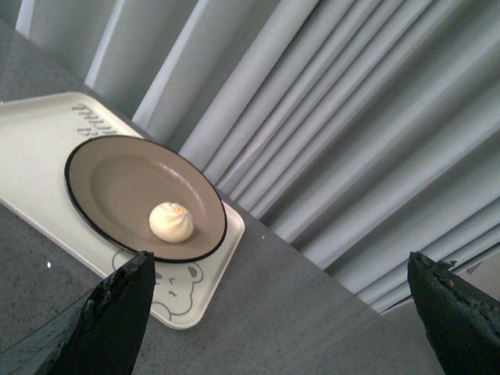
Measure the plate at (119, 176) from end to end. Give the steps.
Actual size: about 21.6 cm
Opposite edges: (70, 155), (221, 242)
Size in pixels = sqrt((221 - 70)^2 + (242 - 155)^2) = 174 px
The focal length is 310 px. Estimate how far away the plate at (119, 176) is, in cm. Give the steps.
Distance = focal length * actual size / size in pixels = 310 * 21.6 / 174 = 38.5 cm
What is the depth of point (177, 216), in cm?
38.8
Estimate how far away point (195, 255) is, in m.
0.385
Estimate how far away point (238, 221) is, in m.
0.564
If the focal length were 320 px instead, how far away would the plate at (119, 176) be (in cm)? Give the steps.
Distance = focal length * actual size / size in pixels = 320 * 21.6 / 174 = 39.7 cm
